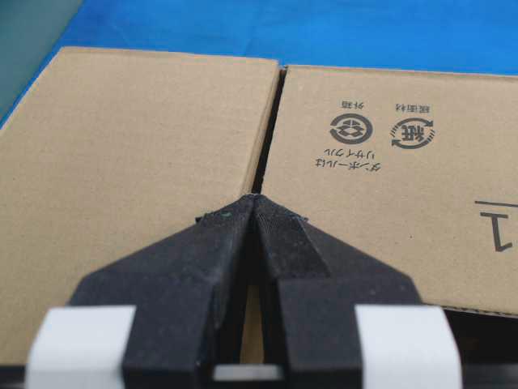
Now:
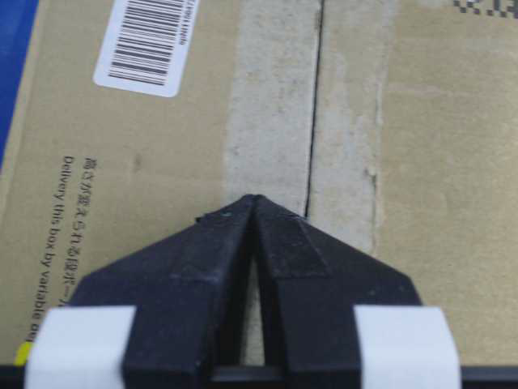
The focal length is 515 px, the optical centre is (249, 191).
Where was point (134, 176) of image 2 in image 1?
hidden
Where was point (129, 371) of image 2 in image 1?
on the gripper
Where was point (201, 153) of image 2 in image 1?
[460, 303]
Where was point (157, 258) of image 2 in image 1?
on the gripper
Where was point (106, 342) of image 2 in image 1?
on the gripper
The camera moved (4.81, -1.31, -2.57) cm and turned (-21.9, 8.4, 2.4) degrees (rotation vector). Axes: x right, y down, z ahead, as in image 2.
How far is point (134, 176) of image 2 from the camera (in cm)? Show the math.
Same point in image 1: hidden, so can't triangulate
Depth by eye ~ 17.2 cm
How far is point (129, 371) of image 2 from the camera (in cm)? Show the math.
Same point in image 1: it moves with the camera, so can't triangulate
Depth by eye ~ 6.2 cm
